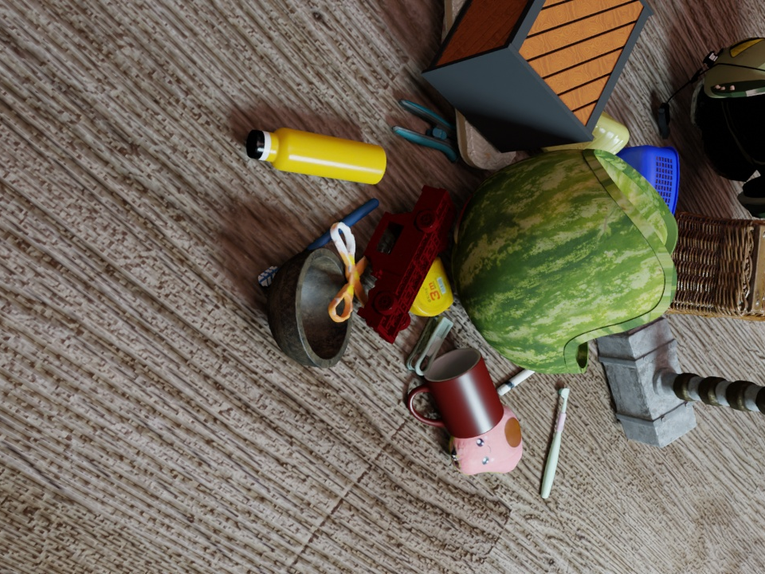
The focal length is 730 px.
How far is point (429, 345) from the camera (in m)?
0.858
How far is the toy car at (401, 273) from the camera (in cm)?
80.3
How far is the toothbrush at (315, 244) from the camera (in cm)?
78.6
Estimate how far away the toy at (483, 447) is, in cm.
91.4
